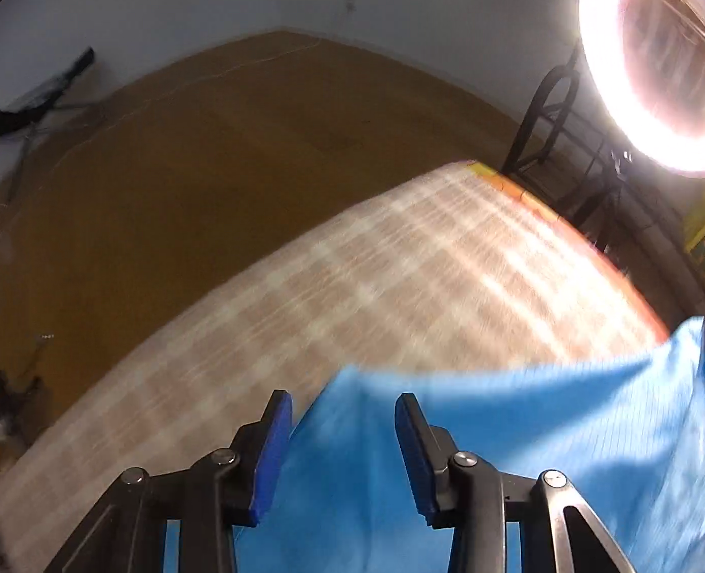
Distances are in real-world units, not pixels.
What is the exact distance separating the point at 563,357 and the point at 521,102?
1233 millimetres

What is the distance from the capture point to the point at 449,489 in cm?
6.4

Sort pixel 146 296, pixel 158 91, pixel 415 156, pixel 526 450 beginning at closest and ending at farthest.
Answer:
pixel 526 450 < pixel 146 296 < pixel 415 156 < pixel 158 91

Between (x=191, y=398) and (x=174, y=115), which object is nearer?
(x=191, y=398)

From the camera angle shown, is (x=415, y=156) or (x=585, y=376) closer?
(x=585, y=376)

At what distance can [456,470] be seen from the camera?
0.067 metres

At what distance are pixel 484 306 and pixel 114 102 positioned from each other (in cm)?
195.9

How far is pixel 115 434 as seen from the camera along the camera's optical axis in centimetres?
13.8

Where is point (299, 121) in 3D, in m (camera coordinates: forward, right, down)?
(0.846, -0.155, -0.505)

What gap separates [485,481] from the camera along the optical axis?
6.1cm

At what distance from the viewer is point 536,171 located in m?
0.757

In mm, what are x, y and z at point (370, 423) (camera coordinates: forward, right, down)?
(143, 9, 67)

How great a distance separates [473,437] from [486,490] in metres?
0.098

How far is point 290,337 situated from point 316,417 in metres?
0.054

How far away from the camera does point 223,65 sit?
3.965 feet

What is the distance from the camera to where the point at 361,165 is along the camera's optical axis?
0.743 metres

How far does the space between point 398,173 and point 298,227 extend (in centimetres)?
29.7

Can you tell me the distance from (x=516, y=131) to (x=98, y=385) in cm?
132.7

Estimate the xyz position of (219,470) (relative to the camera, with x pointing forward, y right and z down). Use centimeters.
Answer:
(6.2, -3.3, 4.5)

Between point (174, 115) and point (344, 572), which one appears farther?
point (174, 115)

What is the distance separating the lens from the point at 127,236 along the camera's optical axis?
61.0 cm

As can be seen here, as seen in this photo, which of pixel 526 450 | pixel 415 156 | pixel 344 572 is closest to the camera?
pixel 344 572

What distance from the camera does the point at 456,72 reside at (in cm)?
108.7
